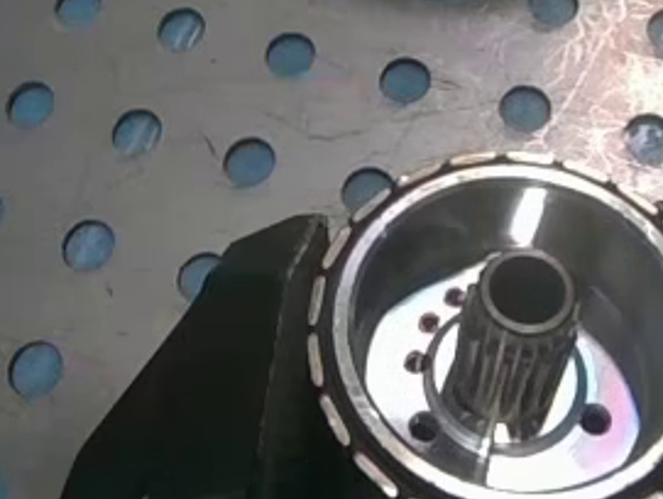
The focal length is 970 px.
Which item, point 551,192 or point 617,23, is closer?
point 551,192

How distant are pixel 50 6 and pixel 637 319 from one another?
0.291ft

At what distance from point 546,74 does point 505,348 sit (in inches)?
1.84

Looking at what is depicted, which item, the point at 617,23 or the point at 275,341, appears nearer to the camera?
the point at 275,341

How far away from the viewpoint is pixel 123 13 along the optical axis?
0.429 feet

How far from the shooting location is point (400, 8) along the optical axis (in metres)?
0.125

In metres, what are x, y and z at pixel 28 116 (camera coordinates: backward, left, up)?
(-0.128, 0.040, 0.018)

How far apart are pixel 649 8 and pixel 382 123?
38 millimetres

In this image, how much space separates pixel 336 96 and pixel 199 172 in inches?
0.78

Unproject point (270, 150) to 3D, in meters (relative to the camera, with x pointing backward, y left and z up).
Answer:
(-0.122, 0.008, 0.013)

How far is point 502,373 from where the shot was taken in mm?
89

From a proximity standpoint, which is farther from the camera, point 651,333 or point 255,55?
point 255,55

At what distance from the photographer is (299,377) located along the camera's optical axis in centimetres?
8.7

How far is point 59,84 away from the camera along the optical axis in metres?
0.128

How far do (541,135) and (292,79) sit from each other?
0.033 meters

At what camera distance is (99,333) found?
116mm

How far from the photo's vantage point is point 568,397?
9.7 centimetres

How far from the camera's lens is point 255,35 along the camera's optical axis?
12.7 centimetres

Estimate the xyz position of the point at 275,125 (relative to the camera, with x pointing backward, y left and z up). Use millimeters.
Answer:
(-122, 7, 16)

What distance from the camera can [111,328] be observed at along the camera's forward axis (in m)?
0.116
